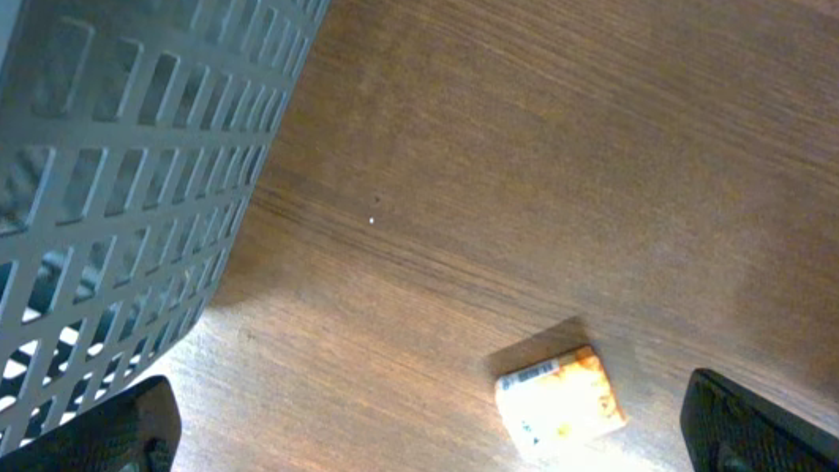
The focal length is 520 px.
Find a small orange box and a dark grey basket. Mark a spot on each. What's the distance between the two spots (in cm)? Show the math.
Small orange box: pixel (561, 400), depth ≈ 34.9 cm
Dark grey basket: pixel (86, 172), depth ≈ 16.4 cm
Offset across the image ≈ 24.2 cm
Depth offset = 34.9 - 16.4 = 18.5 cm
Total distance = sqrt(offset across the image^2 + depth offset^2) = sqrt(24.2^2 + 18.5^2) = 30.5 cm
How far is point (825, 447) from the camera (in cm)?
6.7
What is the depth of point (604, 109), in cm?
35.2
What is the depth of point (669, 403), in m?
0.368
